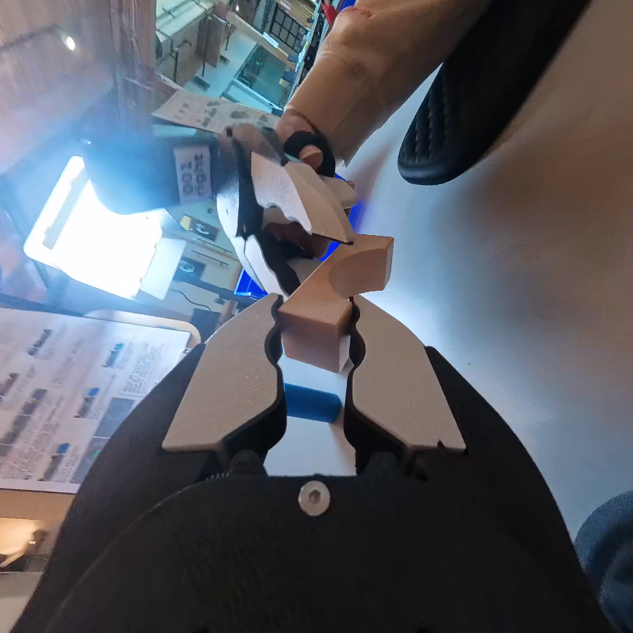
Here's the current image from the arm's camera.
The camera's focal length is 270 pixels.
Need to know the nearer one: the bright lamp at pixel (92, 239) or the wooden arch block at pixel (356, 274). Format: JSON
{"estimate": "wooden arch block"}
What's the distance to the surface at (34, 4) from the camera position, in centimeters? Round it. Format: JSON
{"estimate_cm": 275}
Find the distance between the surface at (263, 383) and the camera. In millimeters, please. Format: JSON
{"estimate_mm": 78}
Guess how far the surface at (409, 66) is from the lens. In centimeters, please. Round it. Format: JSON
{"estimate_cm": 23}
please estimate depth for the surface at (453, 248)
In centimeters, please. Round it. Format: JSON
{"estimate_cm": 20}
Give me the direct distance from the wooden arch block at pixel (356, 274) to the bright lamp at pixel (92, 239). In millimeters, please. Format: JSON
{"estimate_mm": 620}
